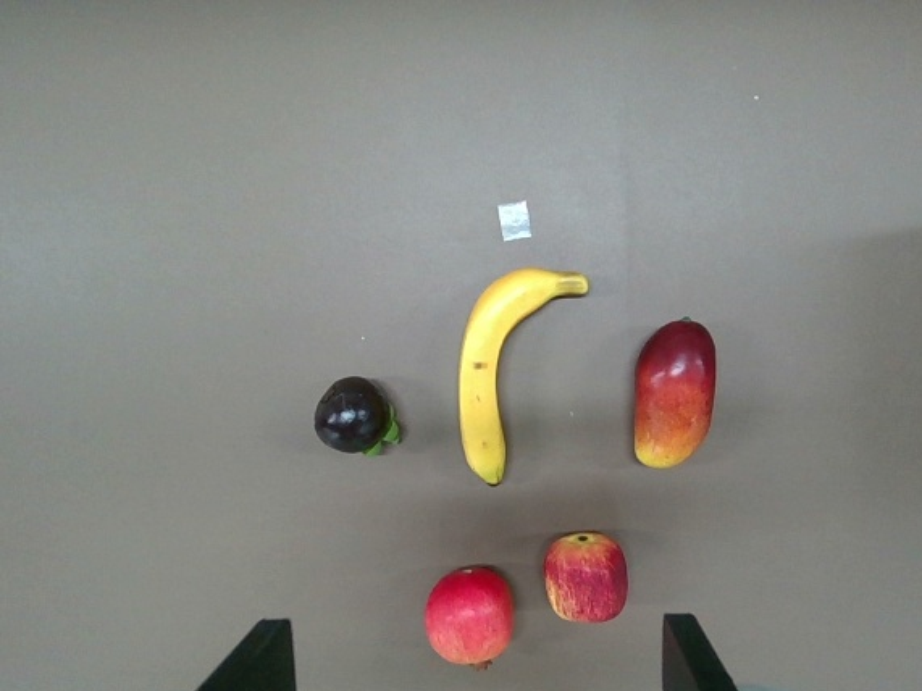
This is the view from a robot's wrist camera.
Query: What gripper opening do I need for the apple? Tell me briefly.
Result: It measures about 6.8cm.
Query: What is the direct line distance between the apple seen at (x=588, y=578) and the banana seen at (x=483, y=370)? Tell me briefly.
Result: About 18.8cm.
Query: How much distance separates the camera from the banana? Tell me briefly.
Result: It's roughly 50.4cm from the lens.
